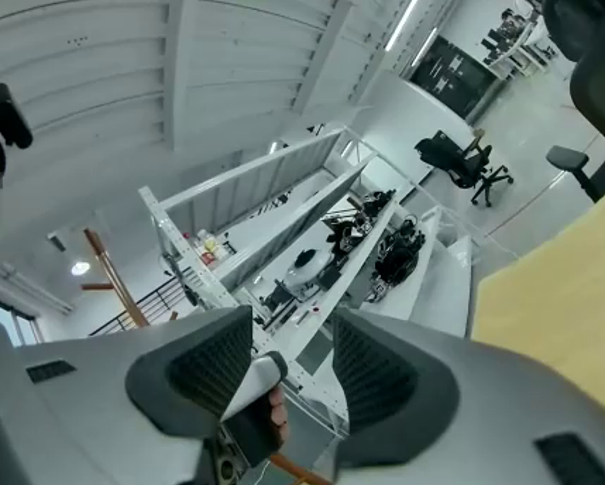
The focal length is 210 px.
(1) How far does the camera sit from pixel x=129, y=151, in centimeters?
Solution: About 142.1cm.
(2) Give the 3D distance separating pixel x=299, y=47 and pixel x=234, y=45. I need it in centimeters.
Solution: They're about 97.6cm apart.
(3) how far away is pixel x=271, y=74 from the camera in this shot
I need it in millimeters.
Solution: It's roughly 1969mm from the lens.
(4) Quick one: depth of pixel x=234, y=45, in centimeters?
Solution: I'd say 136.2cm.
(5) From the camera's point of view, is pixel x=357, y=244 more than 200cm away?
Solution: no
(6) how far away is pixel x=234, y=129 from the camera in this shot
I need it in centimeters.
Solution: 228.4cm from the camera.
